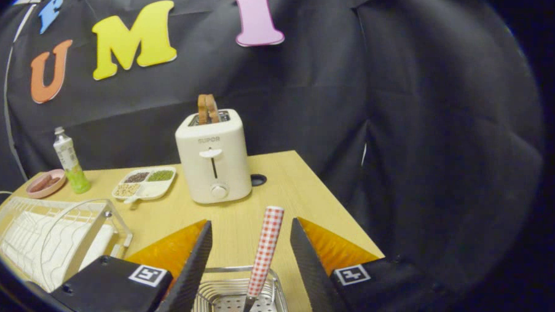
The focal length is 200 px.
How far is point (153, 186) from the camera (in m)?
0.453
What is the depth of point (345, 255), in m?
0.085
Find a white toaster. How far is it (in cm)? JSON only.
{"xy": [211, 142], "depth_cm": 33.3}
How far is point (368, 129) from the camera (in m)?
0.724
